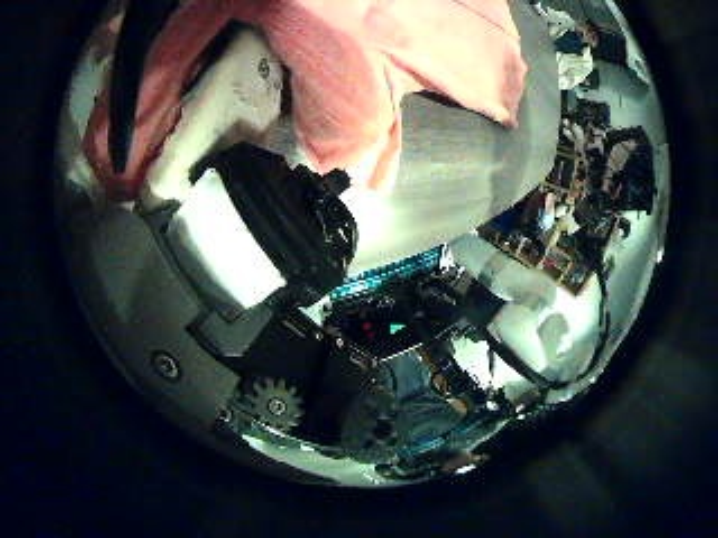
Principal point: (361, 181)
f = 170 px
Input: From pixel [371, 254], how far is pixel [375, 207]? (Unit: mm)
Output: 77
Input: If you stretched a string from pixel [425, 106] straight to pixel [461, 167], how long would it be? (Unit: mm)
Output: 114
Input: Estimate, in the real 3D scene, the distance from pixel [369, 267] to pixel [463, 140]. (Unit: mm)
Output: 239
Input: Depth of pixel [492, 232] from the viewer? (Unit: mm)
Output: 1858
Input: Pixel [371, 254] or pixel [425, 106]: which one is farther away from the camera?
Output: pixel [371, 254]
